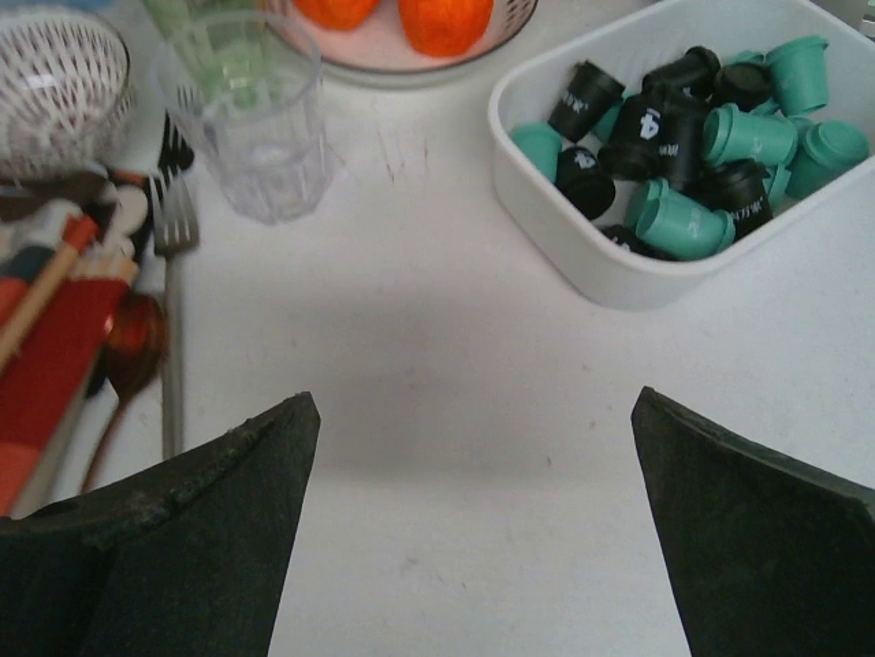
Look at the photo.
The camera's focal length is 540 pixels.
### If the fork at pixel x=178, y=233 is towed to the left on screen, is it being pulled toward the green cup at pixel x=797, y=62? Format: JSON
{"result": "no"}

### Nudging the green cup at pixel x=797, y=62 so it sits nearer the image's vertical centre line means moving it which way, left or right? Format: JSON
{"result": "left"}

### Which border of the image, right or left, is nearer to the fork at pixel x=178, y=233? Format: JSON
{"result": "left"}

